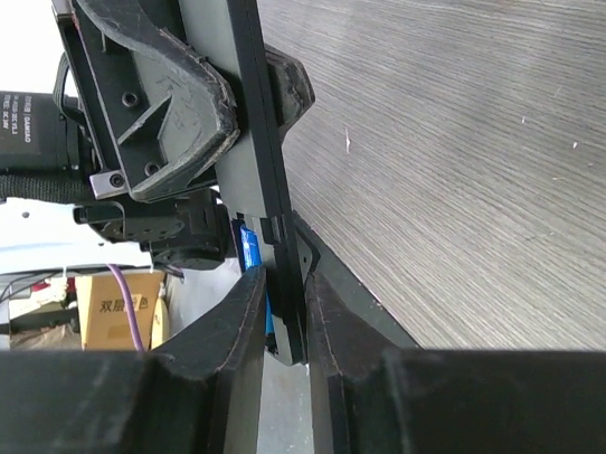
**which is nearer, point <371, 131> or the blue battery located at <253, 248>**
The blue battery located at <253, 248>

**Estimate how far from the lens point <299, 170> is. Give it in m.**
0.470 meters

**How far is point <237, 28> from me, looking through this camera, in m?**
0.112 meters

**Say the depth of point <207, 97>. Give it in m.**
0.111 meters

